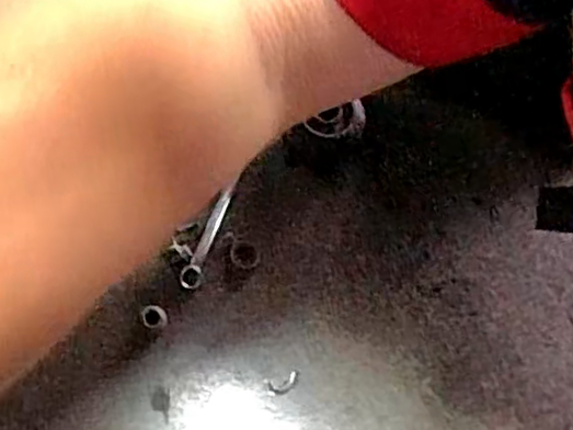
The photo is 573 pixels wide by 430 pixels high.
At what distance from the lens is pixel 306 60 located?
20.2 cm

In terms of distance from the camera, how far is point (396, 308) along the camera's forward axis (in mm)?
703

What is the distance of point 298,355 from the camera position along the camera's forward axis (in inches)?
26.82

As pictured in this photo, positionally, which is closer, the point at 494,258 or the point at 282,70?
the point at 282,70

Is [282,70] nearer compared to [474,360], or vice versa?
[282,70]

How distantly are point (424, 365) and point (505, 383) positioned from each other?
75 millimetres

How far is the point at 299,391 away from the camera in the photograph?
2.205 ft

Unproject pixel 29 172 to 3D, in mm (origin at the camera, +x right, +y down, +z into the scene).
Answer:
(-62, -10, 161)

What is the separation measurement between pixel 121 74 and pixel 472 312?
60.0 centimetres

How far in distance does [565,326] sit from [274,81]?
597mm

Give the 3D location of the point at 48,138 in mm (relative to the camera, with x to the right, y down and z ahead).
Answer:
(-57, -18, 161)

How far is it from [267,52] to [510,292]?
1.911 ft

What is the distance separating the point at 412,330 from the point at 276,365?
135mm

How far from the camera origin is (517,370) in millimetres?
704

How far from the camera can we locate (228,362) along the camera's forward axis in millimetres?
671

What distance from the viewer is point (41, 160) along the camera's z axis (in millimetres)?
161

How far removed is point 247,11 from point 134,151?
49 millimetres

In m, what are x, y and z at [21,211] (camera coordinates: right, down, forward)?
(-0.064, -0.001, 0.162)

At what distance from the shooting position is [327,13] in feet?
0.623

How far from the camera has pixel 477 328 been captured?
2.330 ft
